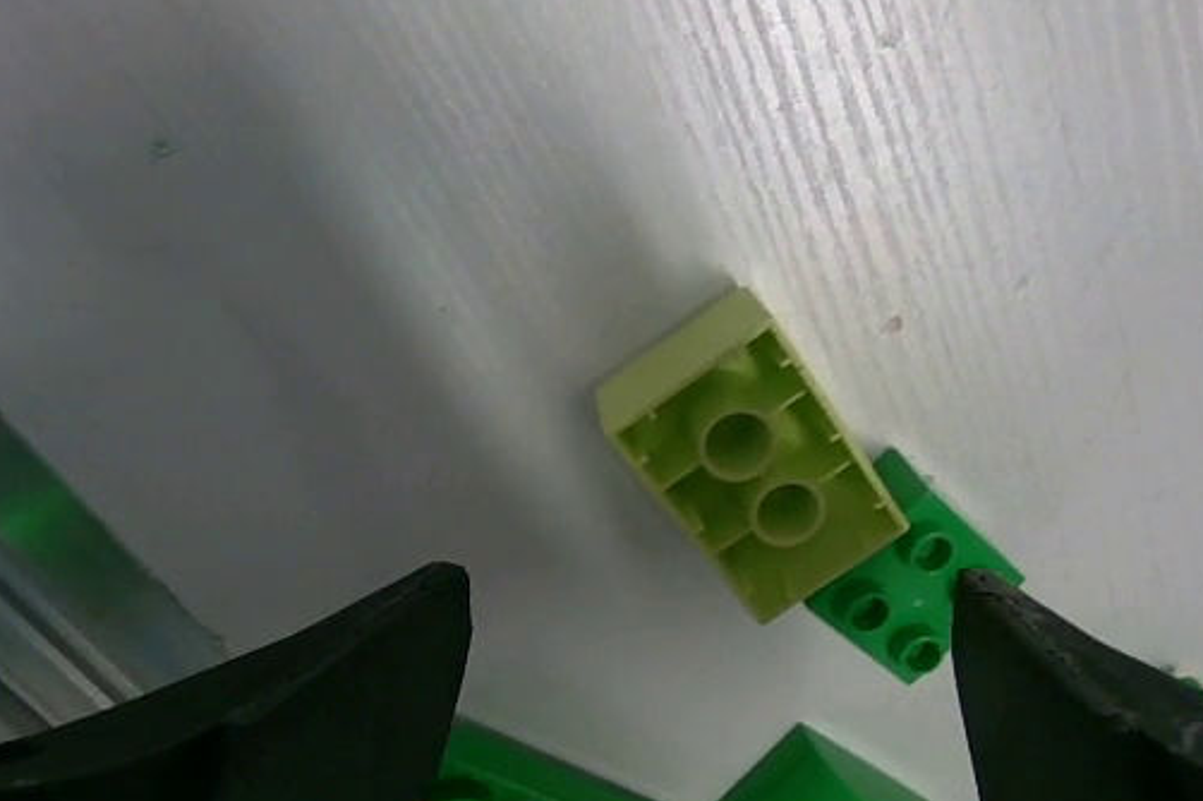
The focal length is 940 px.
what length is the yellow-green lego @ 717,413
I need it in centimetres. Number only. 5.0
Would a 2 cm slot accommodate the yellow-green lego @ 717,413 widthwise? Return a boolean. false
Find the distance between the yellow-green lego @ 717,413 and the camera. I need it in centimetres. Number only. 14.7
